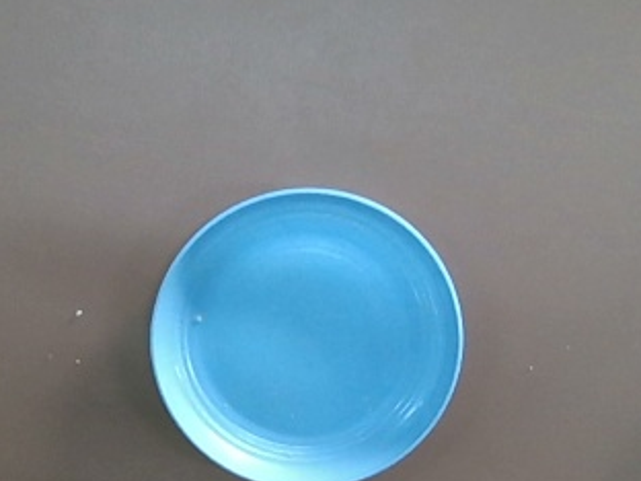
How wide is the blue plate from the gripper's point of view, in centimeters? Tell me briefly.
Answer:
19.6 cm wide.
